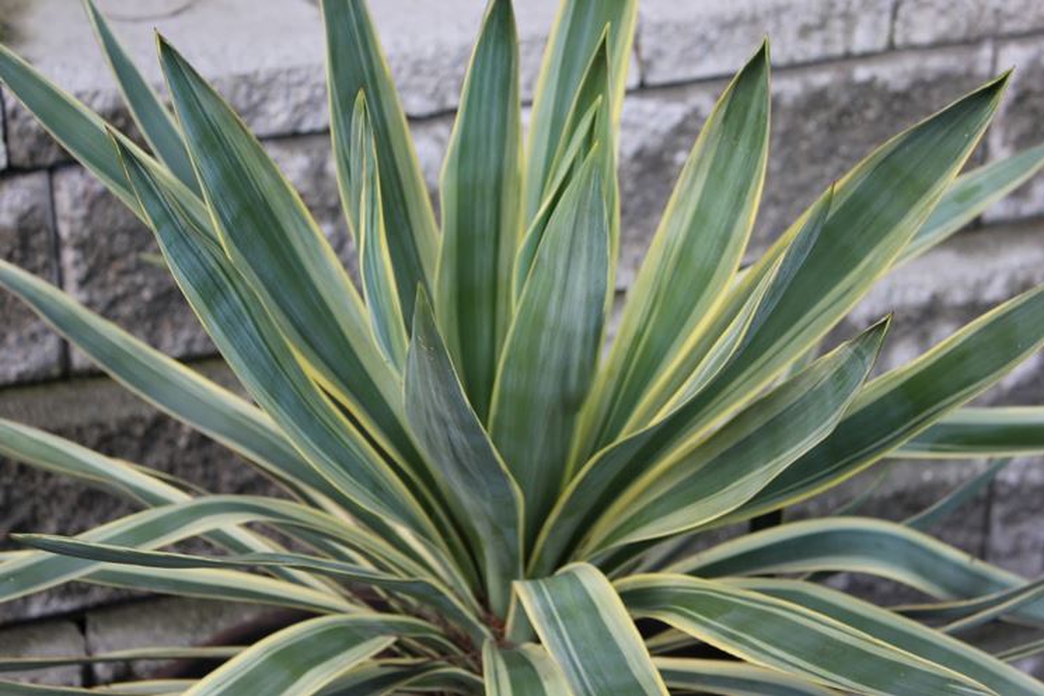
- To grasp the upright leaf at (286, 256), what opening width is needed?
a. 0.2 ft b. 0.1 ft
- a
